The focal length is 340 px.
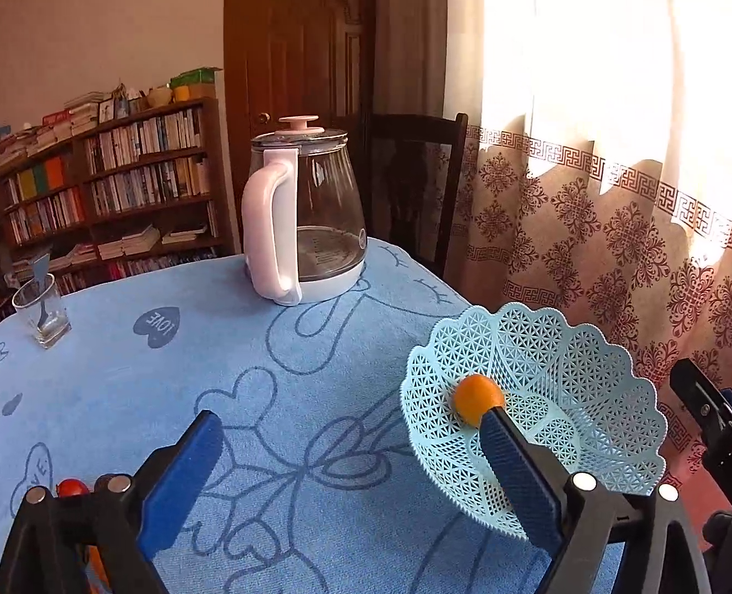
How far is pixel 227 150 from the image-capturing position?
1.67 metres

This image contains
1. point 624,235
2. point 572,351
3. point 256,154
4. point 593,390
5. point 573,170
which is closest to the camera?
point 593,390

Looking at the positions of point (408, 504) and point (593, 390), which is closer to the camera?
point (408, 504)

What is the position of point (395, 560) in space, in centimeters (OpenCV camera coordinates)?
(2.0, 15.7, 15.7)

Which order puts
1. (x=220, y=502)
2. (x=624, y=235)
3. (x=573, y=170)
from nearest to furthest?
1. (x=220, y=502)
2. (x=624, y=235)
3. (x=573, y=170)

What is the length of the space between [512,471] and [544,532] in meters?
0.02

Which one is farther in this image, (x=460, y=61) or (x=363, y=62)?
(x=363, y=62)

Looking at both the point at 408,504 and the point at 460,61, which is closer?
the point at 408,504

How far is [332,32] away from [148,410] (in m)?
1.99

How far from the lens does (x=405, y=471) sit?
214mm

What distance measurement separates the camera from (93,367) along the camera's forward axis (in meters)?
0.27

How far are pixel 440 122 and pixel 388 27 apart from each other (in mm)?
715

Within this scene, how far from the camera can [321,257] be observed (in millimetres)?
370

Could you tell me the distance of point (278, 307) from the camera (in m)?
0.38

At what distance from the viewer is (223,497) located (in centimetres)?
18.5

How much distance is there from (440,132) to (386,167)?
0.873 feet

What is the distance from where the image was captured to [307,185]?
34.1cm

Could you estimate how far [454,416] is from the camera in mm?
248

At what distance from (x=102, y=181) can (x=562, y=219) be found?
2110 mm

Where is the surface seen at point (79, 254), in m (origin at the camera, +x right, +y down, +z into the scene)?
(-1.737, -0.294, 1.506)

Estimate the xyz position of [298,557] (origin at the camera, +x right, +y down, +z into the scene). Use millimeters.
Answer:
(-39, 156, 156)

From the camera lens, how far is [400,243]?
129.8 centimetres

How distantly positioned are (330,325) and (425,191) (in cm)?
96.2
